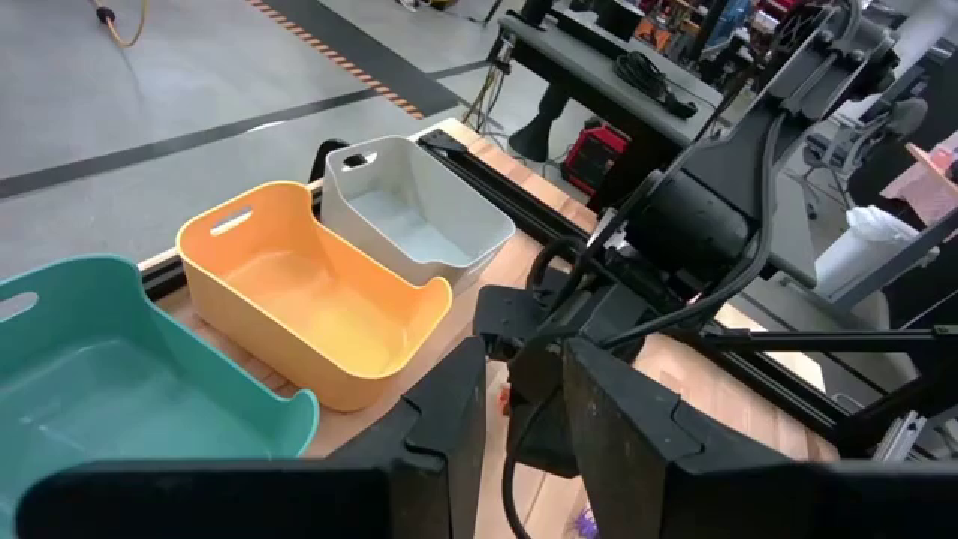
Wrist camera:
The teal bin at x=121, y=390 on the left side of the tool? yes
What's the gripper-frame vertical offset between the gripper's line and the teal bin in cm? down 13.9
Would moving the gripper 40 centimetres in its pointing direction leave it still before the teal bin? no
